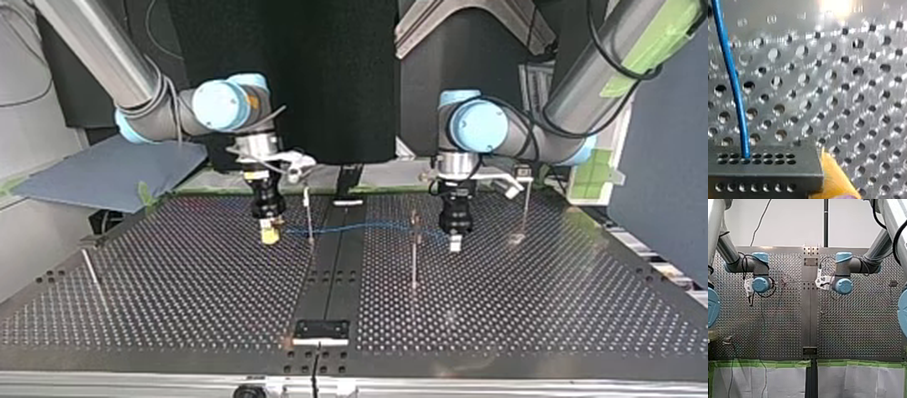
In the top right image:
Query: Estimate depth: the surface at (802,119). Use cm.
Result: Roughly 27.7 cm.
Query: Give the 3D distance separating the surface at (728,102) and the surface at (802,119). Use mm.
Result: I'd say 57 mm.
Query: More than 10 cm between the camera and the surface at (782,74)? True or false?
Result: true
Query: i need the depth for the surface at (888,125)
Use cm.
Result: About 29.7 cm from the camera.
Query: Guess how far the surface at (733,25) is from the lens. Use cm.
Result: 24.5 cm.
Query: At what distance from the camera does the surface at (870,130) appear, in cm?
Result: The surface at (870,130) sits about 29.4 cm away.
